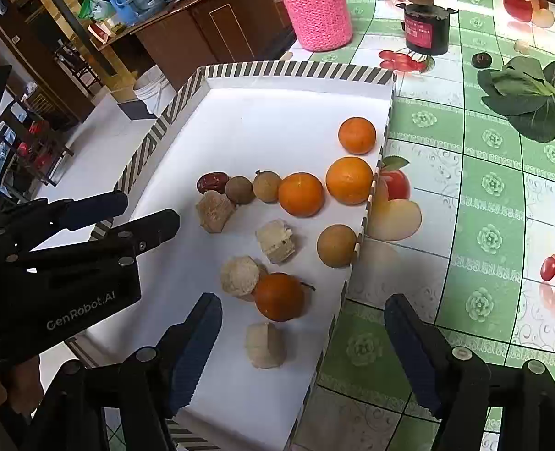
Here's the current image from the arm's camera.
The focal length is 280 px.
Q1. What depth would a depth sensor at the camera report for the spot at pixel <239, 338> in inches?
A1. 7.2 inches

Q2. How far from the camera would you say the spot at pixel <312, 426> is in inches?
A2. 5.8 inches

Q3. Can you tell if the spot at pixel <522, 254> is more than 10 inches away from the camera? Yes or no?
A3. No

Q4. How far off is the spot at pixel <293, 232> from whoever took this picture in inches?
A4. 8.1 inches

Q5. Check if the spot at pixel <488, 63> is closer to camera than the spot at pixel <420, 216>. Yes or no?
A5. No

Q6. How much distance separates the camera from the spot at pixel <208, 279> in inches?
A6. 8.3 inches

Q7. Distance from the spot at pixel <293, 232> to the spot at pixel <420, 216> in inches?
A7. 3.7 inches

